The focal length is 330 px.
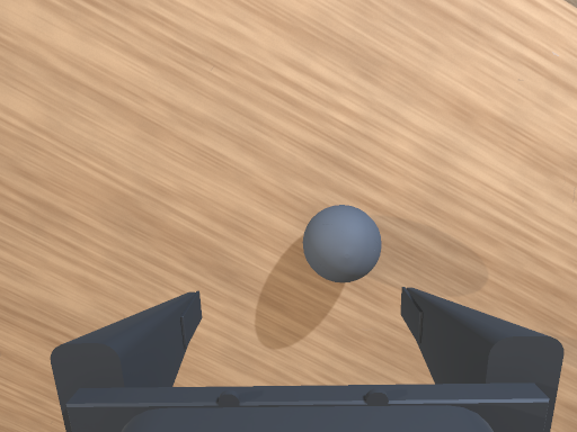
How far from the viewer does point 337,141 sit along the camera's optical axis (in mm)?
233

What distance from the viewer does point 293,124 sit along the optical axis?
0.761 feet

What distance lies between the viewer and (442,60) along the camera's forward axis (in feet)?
0.724

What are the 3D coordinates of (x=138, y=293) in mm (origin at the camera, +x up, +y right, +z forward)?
(-61, -119, 262)

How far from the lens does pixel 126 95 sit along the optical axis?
0.231m

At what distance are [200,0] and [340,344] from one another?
0.269 metres

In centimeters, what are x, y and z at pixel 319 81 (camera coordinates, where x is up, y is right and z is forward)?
(9.2, 2.1, 22.6)

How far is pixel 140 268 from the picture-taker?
0.258 m

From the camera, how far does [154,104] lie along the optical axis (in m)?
0.232

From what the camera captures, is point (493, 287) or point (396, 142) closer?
point (396, 142)

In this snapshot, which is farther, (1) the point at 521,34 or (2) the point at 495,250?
(2) the point at 495,250

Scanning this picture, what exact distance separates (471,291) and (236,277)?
181 millimetres

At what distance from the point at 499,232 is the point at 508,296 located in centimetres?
5.2

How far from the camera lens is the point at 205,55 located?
22.4 cm

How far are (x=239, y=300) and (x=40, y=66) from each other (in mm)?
219

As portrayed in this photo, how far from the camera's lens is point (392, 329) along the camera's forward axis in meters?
0.262

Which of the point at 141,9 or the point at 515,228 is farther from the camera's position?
the point at 515,228

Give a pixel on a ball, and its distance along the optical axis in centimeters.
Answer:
[342, 243], 19.6 centimeters
